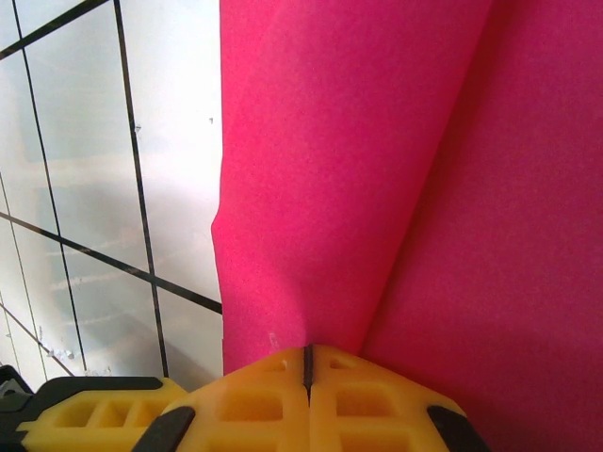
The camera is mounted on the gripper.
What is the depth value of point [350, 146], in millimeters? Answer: Around 71 millimeters
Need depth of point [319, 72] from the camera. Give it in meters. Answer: Around 0.071 meters
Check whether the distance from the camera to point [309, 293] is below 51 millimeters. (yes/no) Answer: No
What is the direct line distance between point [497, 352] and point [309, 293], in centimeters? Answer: Around 4.0 centimeters
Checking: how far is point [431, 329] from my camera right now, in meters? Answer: Around 0.072 meters
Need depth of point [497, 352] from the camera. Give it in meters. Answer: Around 0.066 meters
